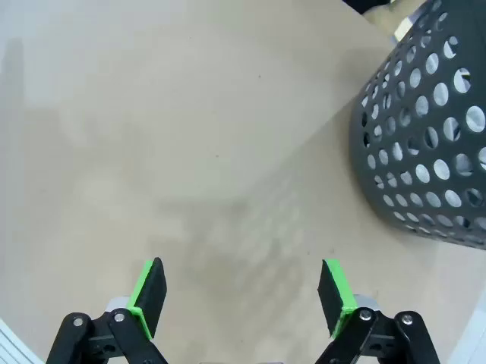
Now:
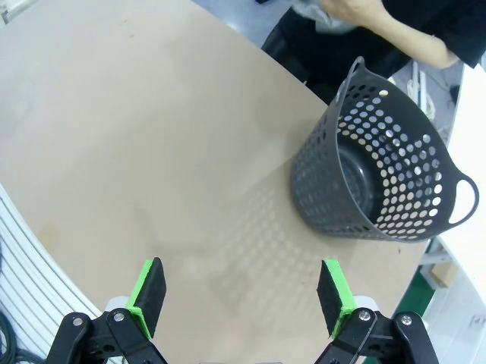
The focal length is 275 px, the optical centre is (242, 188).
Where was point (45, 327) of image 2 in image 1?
out of view
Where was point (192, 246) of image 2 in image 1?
[174, 273]
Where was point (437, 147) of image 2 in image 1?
out of view
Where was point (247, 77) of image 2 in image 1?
out of view
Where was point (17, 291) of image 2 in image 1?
out of view
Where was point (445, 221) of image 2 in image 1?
out of view
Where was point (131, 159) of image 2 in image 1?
[64, 126]
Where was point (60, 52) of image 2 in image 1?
out of view
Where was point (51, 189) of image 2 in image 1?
out of view
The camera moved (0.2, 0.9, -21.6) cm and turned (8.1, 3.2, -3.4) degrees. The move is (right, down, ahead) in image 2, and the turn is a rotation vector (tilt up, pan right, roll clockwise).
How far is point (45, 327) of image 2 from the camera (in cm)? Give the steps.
In image 1: out of view, so can't triangulate
Depth: about 33.4 cm
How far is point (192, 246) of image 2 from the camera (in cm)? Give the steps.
In image 1: (174, 273)
Lens distortion: small
Without the rotation = (174, 273) rotated by (-8.1, -3.2, 3.4) degrees = (147, 315)
Shift in y = 315 - 246 = 69 px
Pixels from centre = 315 - 188 = 127 px
Depth = (focal length * move down - pixels from centre * move ahead) / shift = (275 * 0.9 - 127 * (-21.6)) / 69 = (247.5 - (-2743.2)) / 69 = 2990.7 / 69 = 43.3 cm
